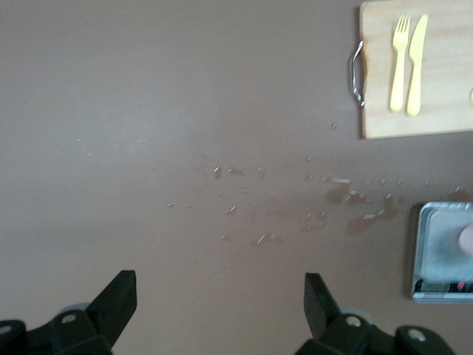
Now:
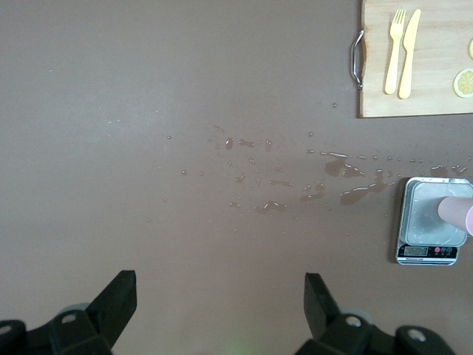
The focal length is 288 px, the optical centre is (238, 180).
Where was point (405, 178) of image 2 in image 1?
[418, 204]
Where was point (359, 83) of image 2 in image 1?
[360, 100]
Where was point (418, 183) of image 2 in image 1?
[434, 210]
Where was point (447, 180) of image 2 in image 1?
[469, 204]
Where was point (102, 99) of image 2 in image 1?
[81, 130]
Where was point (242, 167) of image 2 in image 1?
[233, 197]
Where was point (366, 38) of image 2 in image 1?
[366, 49]
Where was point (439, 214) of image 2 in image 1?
[461, 245]
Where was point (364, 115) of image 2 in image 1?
[368, 135]
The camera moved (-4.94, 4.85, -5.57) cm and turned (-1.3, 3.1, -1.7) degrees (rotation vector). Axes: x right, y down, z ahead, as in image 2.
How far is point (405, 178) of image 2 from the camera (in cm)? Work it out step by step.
Same point in image 1: (418, 204)
Lens distortion: small
With the camera's turn undone = (418, 204) rotated by (1.3, -3.1, 1.7) degrees = (396, 202)
Shift in y = 202 − 178 = 24 px
Pixels from centre = 202 − 180 = 22 px
Depth = (focal length × move down − pixels from centre × move ahead) / shift = (288 × 4.85 − 22 × (-5.57)) / 24 = (1396.8 − (-122.54)) / 24 = 1519.34 / 24 = 63.3 cm
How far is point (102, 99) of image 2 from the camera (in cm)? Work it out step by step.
Same point in image 1: (81, 130)
Lens distortion: small
With the camera's turn undone = (81, 130) rotated by (1.3, -3.1, 1.7) degrees = (61, 116)
Shift in x = 61 − 102 = -41 px
Pixels from centre = 61 − 238 = -177 px
Depth = (focal length × move right − pixels from centre × move ahead) / shift = (288 × (-4.94) − (-177) × (-5.57)) / (-41) = (-1422.72 − 985.89) / (-41) = -2408.61 / (-41) = 58.7 cm
